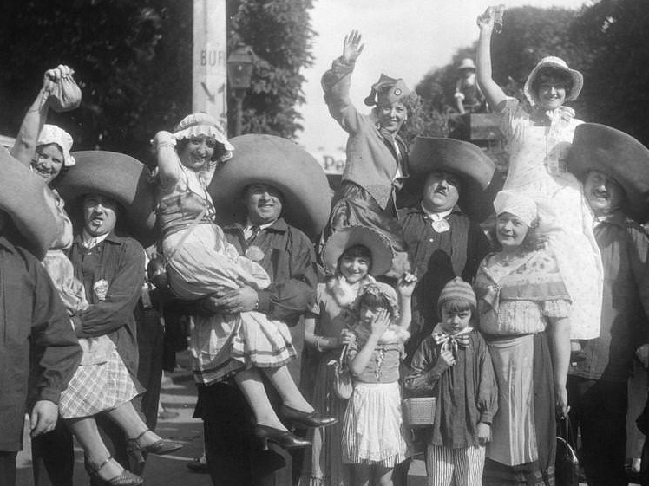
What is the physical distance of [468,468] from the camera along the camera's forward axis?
16.8ft

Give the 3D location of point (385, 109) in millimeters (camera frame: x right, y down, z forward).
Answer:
(358, -782, 6185)

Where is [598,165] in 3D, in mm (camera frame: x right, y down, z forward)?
(1457, -411, 5560)

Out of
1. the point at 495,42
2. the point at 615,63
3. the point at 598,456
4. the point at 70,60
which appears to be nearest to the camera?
the point at 598,456

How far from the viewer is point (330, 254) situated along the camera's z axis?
17.8 ft

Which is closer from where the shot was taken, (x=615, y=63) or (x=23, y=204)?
(x=23, y=204)

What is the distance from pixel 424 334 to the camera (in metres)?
5.81

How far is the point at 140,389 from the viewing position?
5.16 metres

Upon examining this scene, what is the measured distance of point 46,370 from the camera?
4.65 m

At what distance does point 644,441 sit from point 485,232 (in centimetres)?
154

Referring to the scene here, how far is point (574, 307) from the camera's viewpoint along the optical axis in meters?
5.43

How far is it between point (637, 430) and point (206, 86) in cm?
511

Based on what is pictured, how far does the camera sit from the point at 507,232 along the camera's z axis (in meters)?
5.27

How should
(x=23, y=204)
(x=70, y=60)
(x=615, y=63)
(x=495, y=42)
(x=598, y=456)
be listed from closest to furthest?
(x=23, y=204), (x=598, y=456), (x=70, y=60), (x=615, y=63), (x=495, y=42)

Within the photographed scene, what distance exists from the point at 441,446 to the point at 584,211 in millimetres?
1486

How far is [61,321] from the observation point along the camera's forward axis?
4.65 metres

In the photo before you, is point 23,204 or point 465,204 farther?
point 465,204

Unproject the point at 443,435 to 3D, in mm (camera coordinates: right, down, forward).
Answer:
(579, 935, 5119)

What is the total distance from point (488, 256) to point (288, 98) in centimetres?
1375

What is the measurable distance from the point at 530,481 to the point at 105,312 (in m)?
2.20

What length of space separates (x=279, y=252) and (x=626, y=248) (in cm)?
186

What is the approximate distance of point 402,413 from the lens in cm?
524

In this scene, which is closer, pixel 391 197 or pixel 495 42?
pixel 391 197
